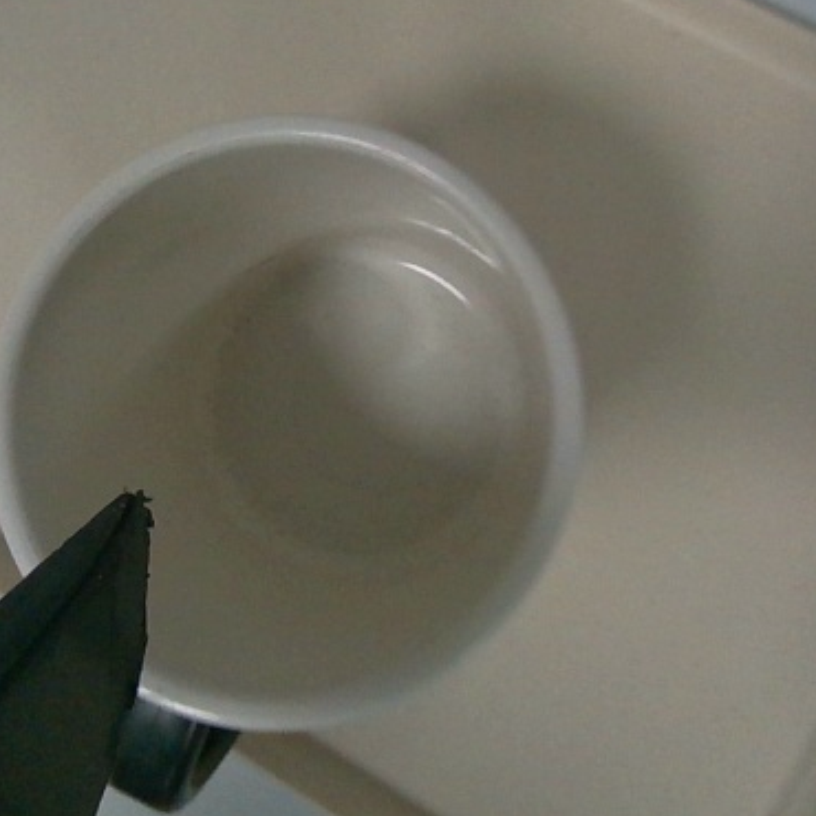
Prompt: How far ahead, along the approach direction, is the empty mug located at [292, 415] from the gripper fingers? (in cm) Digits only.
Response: 9.9

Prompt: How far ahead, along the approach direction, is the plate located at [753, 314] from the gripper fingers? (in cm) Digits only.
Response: 10.3

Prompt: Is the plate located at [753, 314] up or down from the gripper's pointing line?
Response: down

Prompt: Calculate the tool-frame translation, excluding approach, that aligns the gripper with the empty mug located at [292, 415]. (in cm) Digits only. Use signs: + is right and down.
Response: -3.5, 6.4

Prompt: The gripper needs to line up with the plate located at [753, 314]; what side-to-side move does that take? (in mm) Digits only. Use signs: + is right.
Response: 75

